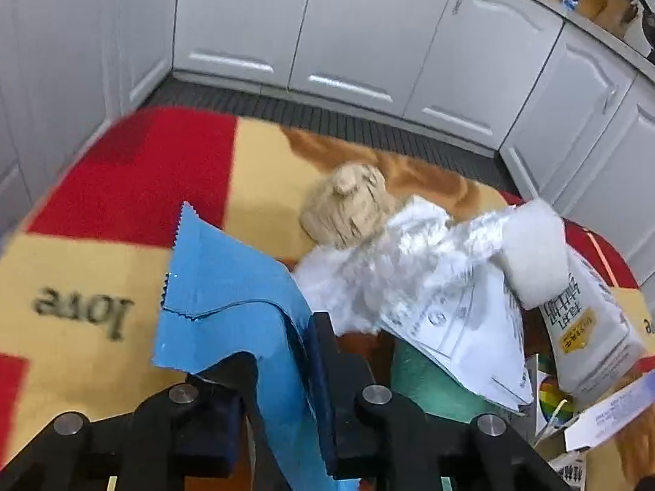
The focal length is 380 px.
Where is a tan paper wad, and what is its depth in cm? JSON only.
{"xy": [345, 207], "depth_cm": 20.4}
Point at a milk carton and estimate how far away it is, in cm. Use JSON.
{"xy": [590, 323], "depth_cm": 14.6}
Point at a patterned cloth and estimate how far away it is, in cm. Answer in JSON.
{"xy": [87, 262], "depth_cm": 19.9}
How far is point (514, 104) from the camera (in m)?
1.23
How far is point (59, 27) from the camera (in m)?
0.56
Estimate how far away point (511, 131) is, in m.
1.31
